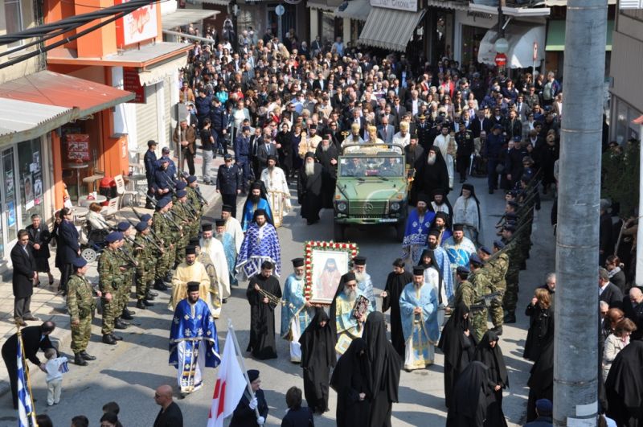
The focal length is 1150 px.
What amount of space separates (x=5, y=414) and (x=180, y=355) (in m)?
2.30

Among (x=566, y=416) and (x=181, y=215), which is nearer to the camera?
(x=566, y=416)

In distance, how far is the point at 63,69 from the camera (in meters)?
24.7

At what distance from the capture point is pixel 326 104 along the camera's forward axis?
1236 inches

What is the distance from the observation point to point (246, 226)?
68.4ft

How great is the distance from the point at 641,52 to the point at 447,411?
10.4 metres

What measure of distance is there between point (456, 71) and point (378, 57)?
11621 millimetres

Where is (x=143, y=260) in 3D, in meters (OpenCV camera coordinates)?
(-2.88, 0.77, 18.62)

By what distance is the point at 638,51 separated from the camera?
875 inches

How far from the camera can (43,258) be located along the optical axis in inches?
760

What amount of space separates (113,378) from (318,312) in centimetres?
325

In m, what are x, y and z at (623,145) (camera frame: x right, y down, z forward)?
(6.06, -1.36, 23.16)

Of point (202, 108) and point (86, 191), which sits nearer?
point (86, 191)

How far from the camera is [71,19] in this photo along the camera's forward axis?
30.7 ft

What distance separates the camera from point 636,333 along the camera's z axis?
45.6ft

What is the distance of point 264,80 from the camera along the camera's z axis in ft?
118

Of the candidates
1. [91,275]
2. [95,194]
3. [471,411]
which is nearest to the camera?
[471,411]

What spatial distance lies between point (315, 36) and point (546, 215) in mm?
35283

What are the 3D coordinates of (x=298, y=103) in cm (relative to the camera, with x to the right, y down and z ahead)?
(-64, -306, 3206)

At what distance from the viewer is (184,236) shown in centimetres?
2055

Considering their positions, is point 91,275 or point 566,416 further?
point 91,275

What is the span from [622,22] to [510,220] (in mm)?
6315

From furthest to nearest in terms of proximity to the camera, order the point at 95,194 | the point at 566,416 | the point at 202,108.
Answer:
the point at 202,108, the point at 95,194, the point at 566,416
